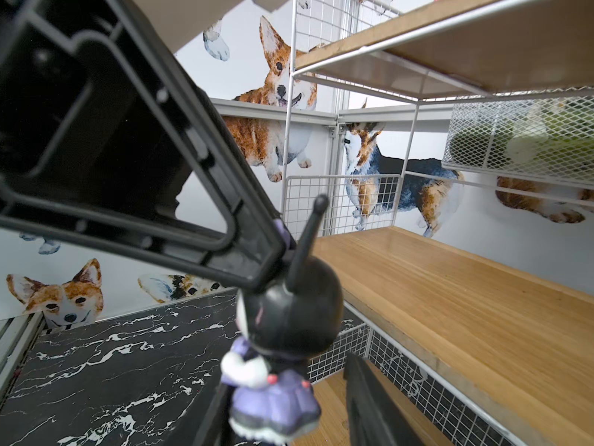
Between pixel x=26, y=362 and pixel x=347, y=138, which is at greater depth? Answer in JSON.
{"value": "pixel x=347, y=138"}
How far away from the viewer does pixel x=132, y=367 sit (mm)? Answer in JSON.
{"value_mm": 406}
Tell me the depth offset from pixel x=464, y=362 to pixel x=407, y=250. (Unit: mm) Answer in JSON.
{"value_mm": 147}
Of pixel x=474, y=365 and pixel x=492, y=216, which sits deeper in the scene? Answer in JSON.
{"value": "pixel x=492, y=216"}
